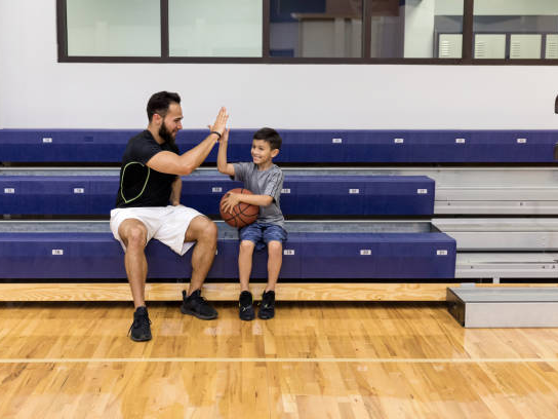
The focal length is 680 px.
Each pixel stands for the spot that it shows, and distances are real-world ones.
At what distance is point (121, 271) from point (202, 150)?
81cm

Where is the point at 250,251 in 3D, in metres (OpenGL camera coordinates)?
(-0.14, -0.21, -3.42)

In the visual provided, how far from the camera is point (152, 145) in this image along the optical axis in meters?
3.32

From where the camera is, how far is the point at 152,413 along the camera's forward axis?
2321 mm

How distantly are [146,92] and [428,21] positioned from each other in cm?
216

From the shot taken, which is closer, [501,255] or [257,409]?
[257,409]

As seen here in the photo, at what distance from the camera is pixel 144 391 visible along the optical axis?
8.18 feet

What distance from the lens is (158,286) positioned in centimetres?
353

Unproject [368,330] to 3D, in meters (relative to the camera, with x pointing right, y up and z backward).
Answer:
(0.42, -0.57, -3.23)

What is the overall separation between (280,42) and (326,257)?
7.21 feet

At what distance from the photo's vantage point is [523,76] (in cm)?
492

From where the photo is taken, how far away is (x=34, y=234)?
3664 mm

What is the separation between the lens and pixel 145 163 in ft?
10.9

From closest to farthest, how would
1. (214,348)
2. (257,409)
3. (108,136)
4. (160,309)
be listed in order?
(257,409), (214,348), (160,309), (108,136)

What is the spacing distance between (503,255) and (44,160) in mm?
2922

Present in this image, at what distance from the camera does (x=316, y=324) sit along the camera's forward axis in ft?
10.9

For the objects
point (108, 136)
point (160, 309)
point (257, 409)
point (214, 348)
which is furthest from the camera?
point (108, 136)

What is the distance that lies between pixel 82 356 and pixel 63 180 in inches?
55.5

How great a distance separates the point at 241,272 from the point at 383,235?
85 cm

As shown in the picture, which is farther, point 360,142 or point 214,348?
point 360,142

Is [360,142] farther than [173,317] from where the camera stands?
Yes

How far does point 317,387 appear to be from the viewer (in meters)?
2.55

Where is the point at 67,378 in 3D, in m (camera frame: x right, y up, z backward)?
(-0.81, -0.64, -2.60)
